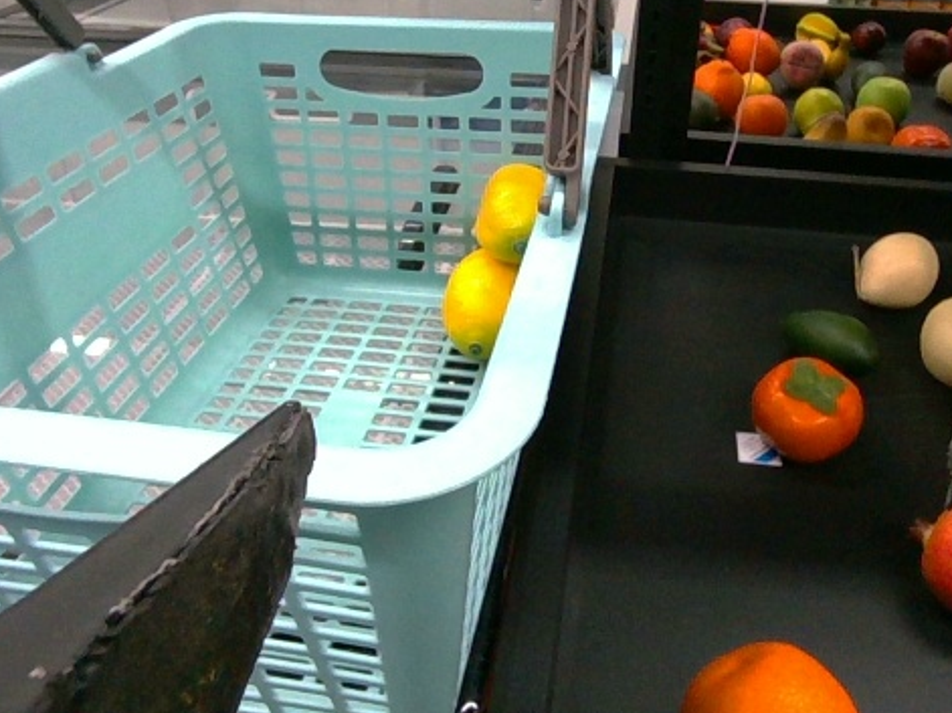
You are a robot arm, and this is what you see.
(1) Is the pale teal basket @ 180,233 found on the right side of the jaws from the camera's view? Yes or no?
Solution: no
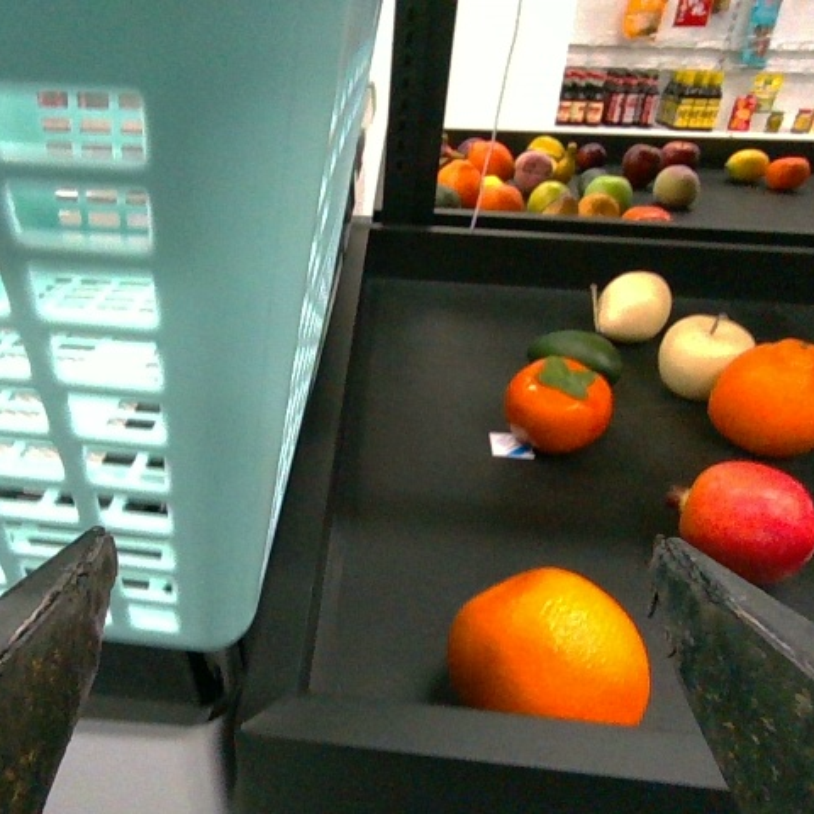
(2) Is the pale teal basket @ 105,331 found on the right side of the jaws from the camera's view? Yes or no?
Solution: no
